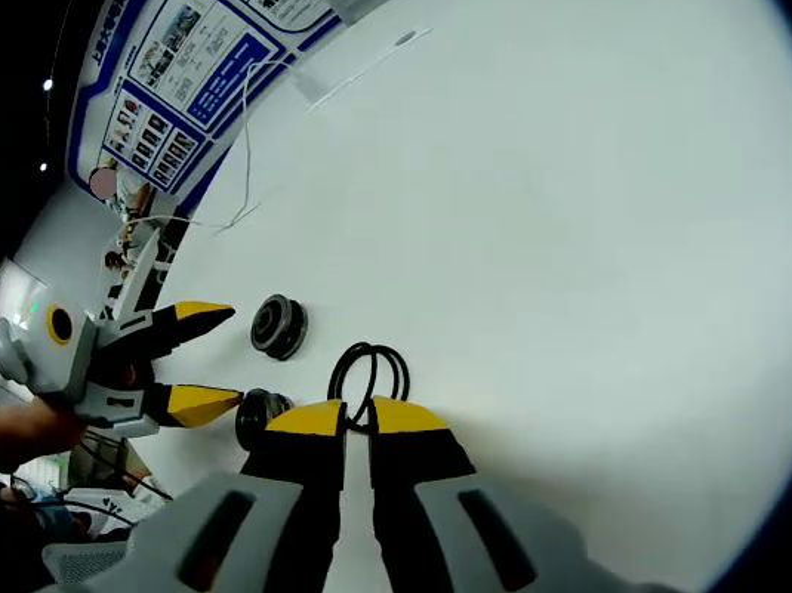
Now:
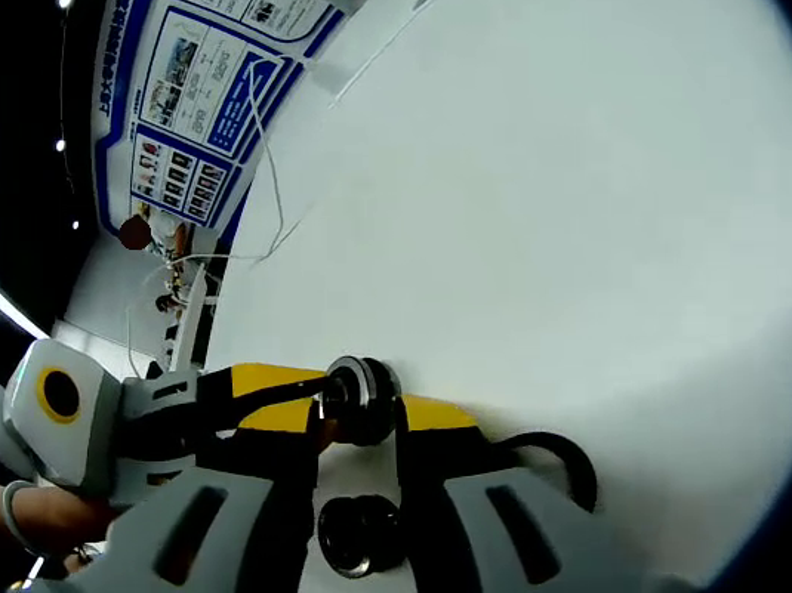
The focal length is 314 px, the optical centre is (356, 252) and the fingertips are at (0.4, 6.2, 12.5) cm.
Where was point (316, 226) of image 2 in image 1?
[279, 211]
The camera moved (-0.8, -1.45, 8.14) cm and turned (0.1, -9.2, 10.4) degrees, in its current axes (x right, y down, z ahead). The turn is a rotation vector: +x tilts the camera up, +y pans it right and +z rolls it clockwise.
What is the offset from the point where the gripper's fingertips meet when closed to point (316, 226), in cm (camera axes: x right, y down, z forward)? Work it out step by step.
Same point in image 1: (279, 211)
Lens distortion: small
Without the rotation = (279, 211) rotated by (-0.1, 9.2, -10.4) degrees = (325, 222)
Shift in x = 325 − 316 = 9 px, too small to triangulate
Depth ≈ 29.5 cm
Right of the camera = (x − centre x) × depth / focal length = (316 − 356) × 29.5 / 314 = -3.8 cm
Down from the camera = (y − centre y) × depth / focal length = (226 − 252) × 29.5 / 314 = -2.4 cm
From the fingertips = (right, down, depth) − fingertips = (-3.8, -2.4, 29.5) − (0.4, 6.2, 12.5) = (-4.2, -8.6, 17.0) cm
Between the fingers? no
